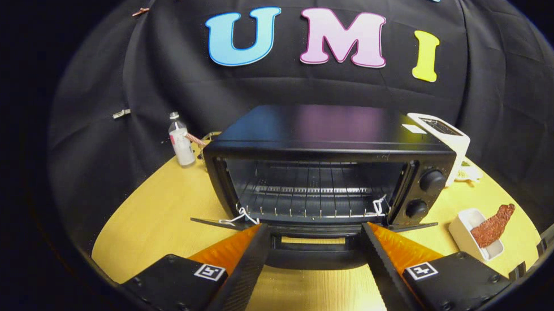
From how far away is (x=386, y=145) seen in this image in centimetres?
18.9

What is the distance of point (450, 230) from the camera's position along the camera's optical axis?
0.640 feet

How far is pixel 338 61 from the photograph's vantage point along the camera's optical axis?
62.2cm

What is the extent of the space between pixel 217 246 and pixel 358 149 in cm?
17.2

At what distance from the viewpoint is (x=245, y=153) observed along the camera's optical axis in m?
0.21

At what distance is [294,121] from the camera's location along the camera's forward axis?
0.942 feet

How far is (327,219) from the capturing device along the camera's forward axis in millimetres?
281

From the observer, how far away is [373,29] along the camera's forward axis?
0.51 metres

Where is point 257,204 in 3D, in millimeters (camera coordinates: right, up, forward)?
(-39, -102, 332)

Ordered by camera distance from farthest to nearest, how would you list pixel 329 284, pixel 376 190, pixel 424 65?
pixel 424 65, pixel 376 190, pixel 329 284

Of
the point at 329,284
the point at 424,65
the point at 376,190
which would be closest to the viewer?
the point at 329,284

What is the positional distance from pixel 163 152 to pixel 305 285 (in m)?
0.94

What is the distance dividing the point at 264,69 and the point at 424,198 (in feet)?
2.39

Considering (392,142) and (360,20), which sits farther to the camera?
(360,20)

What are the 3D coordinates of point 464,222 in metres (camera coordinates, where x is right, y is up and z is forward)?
(0.302, -0.136, 0.166)

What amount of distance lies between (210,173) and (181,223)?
0.667ft

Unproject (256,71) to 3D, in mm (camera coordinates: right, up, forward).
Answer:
(-99, 388, 686)

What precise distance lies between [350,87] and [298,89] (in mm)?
216

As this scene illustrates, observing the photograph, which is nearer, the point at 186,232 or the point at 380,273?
the point at 380,273

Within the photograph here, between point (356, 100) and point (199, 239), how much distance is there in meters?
0.77

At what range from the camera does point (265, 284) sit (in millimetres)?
206

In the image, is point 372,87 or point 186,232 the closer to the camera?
point 186,232

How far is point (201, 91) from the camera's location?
733mm
